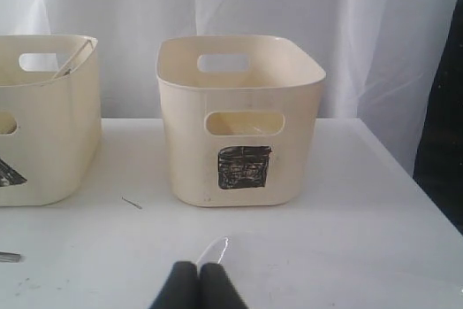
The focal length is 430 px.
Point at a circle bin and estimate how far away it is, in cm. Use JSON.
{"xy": [239, 127], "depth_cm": 48.7}
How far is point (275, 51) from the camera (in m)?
0.583
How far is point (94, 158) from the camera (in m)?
0.579
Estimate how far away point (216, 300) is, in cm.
9.2
